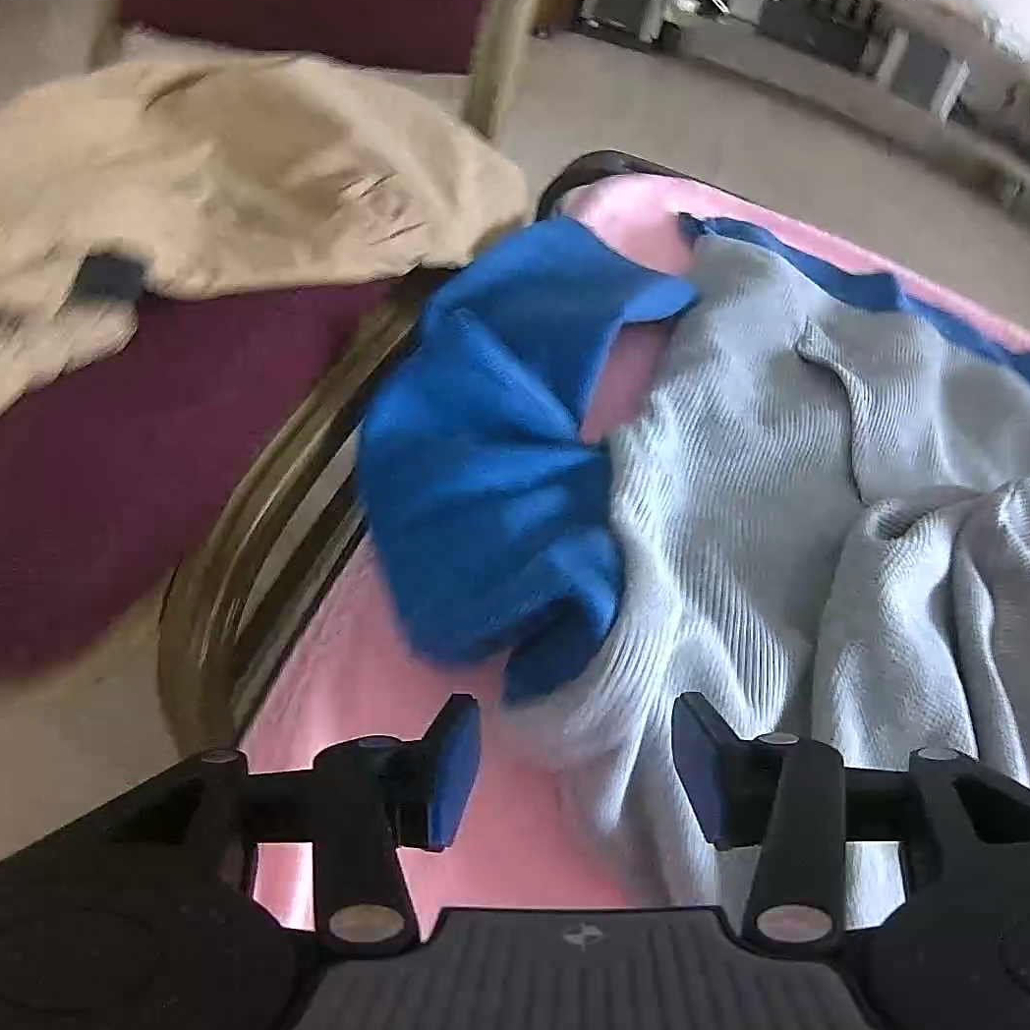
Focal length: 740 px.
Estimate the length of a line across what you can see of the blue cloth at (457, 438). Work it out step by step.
Real size ≈ 9.4 cm
Edge pixels: (366, 415), (610, 477)
Apparent size = √((610 − 366)² + (477 − 415)²) = 252 px
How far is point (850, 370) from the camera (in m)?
0.384
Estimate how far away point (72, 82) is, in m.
0.260
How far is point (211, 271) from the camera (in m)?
0.247
